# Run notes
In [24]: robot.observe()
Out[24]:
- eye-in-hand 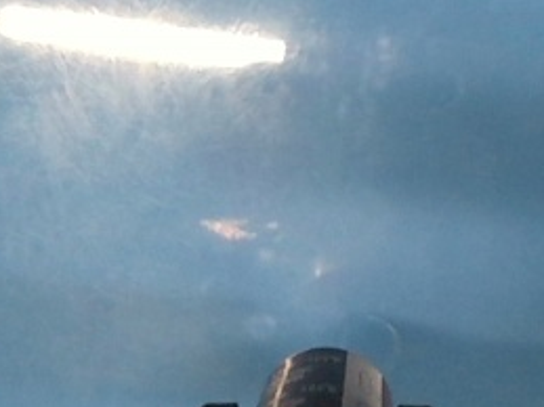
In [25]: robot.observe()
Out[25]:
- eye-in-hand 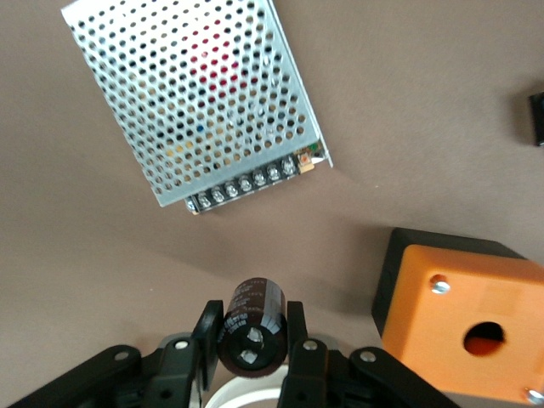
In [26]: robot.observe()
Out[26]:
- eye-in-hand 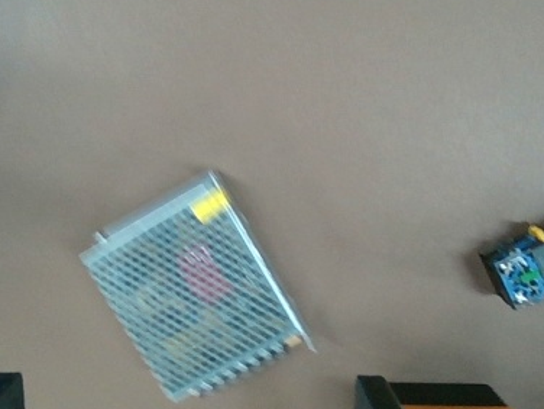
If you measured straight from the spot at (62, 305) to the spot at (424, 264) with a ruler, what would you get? distance from the spot at (62, 305) to the spot at (424, 264) is roughly 251 millimetres
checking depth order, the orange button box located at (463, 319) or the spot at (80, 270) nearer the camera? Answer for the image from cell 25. Between the orange button box located at (463, 319) and the spot at (80, 270), the lens is nearest to the orange button box located at (463, 319).
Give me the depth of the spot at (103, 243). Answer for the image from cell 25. In camera coordinates, the spot at (103, 243) has a depth of 234 millimetres.
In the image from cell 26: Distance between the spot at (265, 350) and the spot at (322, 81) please Taking depth into account, the spot at (265, 350) and the spot at (322, 81) are 174 millimetres apart.
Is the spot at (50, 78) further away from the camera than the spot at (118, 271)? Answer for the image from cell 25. Nope.
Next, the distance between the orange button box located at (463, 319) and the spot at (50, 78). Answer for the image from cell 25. Going straight from the orange button box located at (463, 319) to the spot at (50, 78) covers 275 millimetres.
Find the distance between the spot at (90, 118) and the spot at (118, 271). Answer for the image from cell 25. The spot at (118, 271) lies at a distance from the spot at (90, 118) of about 108 millimetres.
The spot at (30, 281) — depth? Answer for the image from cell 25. The depth of the spot at (30, 281) is 246 millimetres.
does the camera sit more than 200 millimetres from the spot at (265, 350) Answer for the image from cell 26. Yep.
